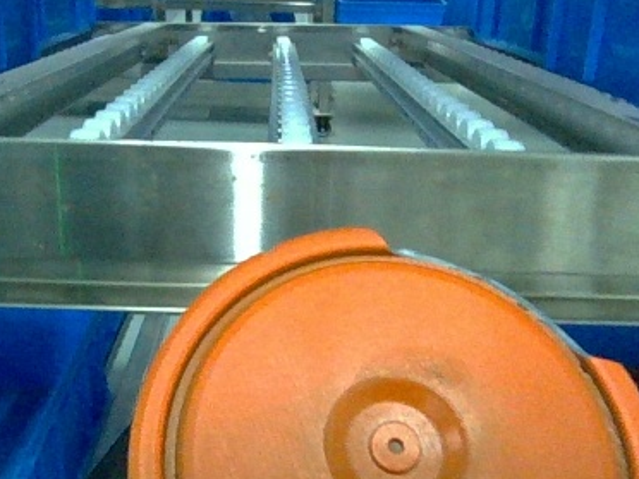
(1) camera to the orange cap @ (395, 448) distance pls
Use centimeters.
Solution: 6.4
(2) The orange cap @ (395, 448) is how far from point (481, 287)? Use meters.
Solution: 0.020
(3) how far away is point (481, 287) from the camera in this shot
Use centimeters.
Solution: 7.5
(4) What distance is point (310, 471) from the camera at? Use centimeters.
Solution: 6.3
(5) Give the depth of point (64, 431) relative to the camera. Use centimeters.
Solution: 81.0
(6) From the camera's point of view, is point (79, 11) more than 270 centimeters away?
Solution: No.
